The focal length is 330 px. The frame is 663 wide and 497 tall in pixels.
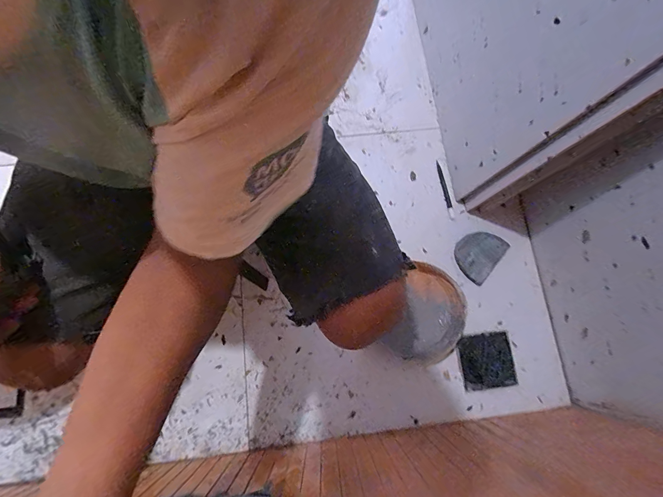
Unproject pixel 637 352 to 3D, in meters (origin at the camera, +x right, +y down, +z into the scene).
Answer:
(0.470, 0.159, 0.509)

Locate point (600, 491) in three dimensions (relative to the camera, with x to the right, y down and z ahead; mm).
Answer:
(433, 391, 533)

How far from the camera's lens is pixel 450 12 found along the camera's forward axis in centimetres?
78.2

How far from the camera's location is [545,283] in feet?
2.330

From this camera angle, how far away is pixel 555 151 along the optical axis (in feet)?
1.742

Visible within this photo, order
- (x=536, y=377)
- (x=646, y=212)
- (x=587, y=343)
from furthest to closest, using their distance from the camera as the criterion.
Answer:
(x=536, y=377) → (x=587, y=343) → (x=646, y=212)

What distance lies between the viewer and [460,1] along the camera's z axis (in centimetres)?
75.5

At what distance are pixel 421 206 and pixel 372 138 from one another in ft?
0.676

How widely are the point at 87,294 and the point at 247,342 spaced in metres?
0.321

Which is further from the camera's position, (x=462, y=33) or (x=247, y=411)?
(x=462, y=33)

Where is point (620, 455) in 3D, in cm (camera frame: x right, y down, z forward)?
(46.3, 33.2, 53.1)

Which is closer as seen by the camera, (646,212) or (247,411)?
(646,212)

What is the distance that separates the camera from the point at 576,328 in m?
0.633

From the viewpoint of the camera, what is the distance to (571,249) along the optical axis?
63.0cm

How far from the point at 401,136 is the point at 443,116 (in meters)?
0.124

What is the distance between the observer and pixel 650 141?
1.370 feet

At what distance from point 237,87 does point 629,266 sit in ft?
2.057

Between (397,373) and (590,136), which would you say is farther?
(397,373)

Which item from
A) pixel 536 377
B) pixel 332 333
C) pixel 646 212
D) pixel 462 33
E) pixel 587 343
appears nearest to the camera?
pixel 332 333

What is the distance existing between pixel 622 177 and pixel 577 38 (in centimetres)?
22.2

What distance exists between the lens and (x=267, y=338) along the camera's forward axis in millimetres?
670

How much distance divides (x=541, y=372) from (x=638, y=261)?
28.8cm

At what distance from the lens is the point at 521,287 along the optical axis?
2.338 feet
